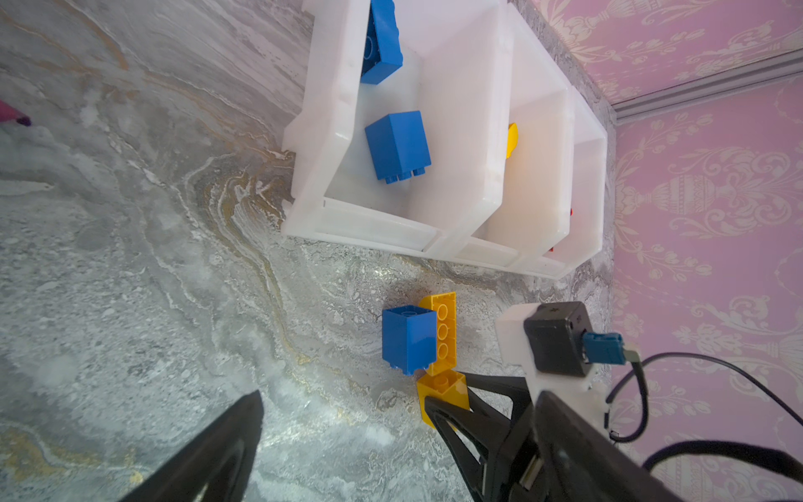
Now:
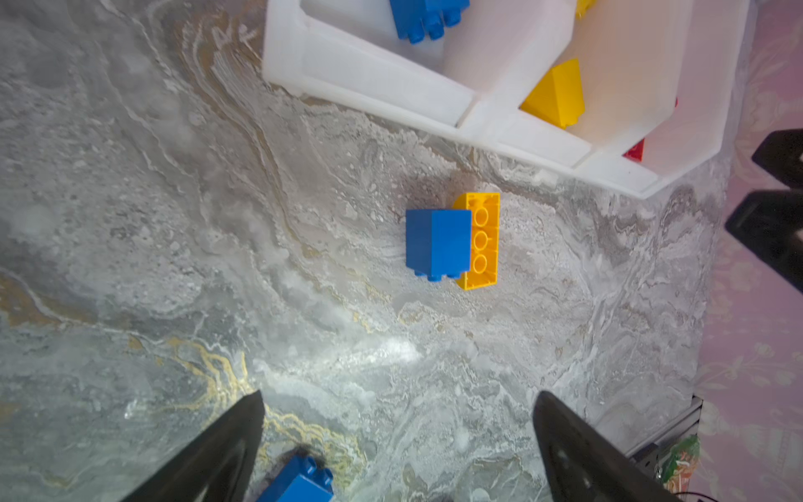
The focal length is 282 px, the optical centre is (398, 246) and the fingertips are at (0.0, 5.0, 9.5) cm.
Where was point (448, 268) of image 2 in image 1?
[420, 362]
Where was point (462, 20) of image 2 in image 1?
[425, 172]
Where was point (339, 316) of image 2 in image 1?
[326, 414]
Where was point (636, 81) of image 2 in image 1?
[544, 210]
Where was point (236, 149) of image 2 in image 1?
[247, 280]
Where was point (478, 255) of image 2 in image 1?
[441, 343]
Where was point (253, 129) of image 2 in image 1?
[262, 261]
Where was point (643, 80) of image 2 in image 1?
[548, 210]
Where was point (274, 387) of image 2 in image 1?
[266, 495]
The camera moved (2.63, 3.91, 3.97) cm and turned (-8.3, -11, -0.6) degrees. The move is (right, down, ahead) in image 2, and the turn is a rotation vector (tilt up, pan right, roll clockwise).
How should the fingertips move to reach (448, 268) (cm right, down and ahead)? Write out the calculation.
Match in image 1: (420, 362)
Lens distortion: small, but non-square pixels can throw off triangulation
Depth by eye ~ 18.0 cm
Right of the camera = (x - centre x) * depth / focal length = (448 - 398) * 18.0 / 282 = 3.2 cm
Down from the camera = (y - centre y) * depth / focal length = (268 - 246) * 18.0 / 282 = 1.4 cm
Offset = (right, down, depth) - fingertips = (3.2, 1.4, 18.0) - (0.0, 5.0, 9.5) = (3.2, -3.6, 8.5) cm
Between the fingers? no
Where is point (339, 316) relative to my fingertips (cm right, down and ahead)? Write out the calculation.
Match in image 1: (326, 414)
Lens distortion: small
Corrected for the turn = (326, 414) rotated by (8.3, 11, 0.6) degrees = (383, 358)
Parallax in x = 383 - 339 = 44 px
Pixels from centre = 383 - 398 = -15 px
Depth = (focal length * move right - pixels from centre * move ahead) / parallax = (282 * 2.63 - (-15) * 3.97) / 44 = (741.66 - (-59.55)) / 44 = 801.21 / 44 = 18.2 cm
Right of the camera ~ -3.8 cm
Down from the camera ~ 4.2 cm
Offset = (right, down, depth) - fingertips = (-3.8, 4.2, 18.2) - (0.0, 5.0, 9.5) = (-3.8, -0.8, 8.7) cm
Between the fingers? no
